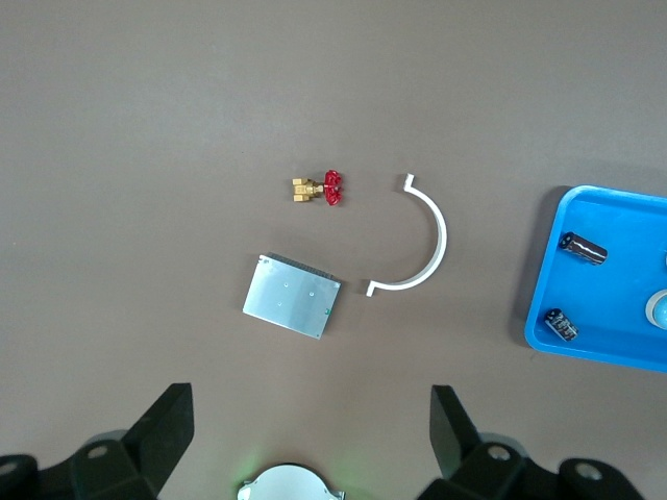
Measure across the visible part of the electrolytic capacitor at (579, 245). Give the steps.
True span ≈ 6.9 cm
Opposite edges: (562, 237), (605, 259)
Span in the image = √((605 - 562)² + (259 - 237)²) = 48 px
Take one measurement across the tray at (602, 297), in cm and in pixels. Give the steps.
True span ≈ 26.3 cm
Opposite edges: (594, 360), (622, 191)
Span in the image = √((622 - 594)² + (360 - 191)²) = 171 px
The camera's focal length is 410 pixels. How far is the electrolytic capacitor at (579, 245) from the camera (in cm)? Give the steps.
Distance = focal length · true span / span in the image = 410 · 6.9 / 48 = 58.9 cm
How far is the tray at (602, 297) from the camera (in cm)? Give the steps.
Distance = focal length · true span / span in the image = 410 · 26.3 / 171 = 63.1 cm
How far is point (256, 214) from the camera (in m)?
0.640
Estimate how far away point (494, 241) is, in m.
0.634
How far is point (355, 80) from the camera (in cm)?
59.7
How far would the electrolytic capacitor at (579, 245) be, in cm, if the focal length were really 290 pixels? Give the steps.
Distance = focal length · true span / span in the image = 290 · 6.9 / 48 = 41.7 cm
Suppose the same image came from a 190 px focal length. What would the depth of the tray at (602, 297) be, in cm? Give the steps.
Distance = focal length · true span / span in the image = 190 · 26.3 / 171 = 29.2 cm
